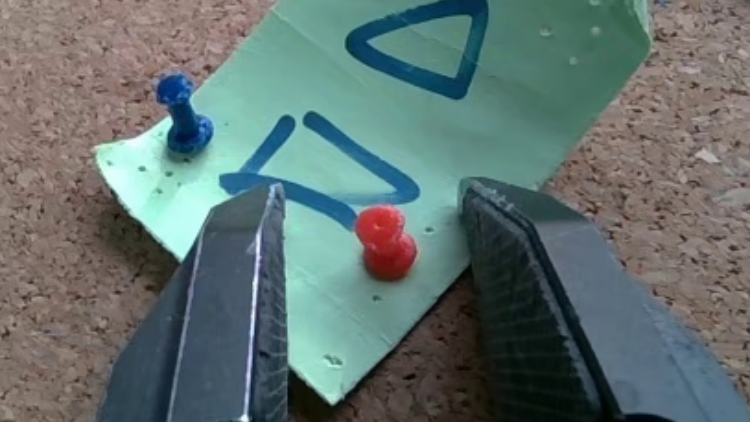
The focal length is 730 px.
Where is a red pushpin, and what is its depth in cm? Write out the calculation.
Pixel: (386, 244)
Opposite edges: (377, 205), (396, 280)
Span in pixels = sqrt((396 - 377)^2 + (280 - 205)^2) = 77 px
Actual span: about 1.1 cm
Distance from the camera = focal length * actual span / span in pixels = 730 * 1.1 / 77 = 10.4 cm
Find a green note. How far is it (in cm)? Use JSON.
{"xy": [435, 128], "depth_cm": 10.9}
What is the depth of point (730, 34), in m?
0.117
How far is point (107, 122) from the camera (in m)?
0.123
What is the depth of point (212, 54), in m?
0.128
